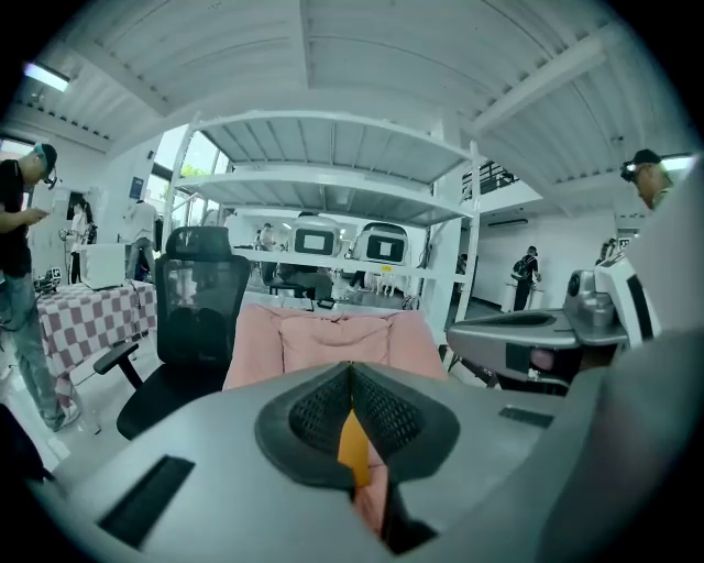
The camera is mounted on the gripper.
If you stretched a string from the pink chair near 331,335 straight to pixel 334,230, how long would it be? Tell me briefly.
I'd say 668 mm.
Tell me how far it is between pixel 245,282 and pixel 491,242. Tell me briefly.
5676 mm
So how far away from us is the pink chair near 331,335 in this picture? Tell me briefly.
The camera is 479 mm from the pink chair near 331,335.
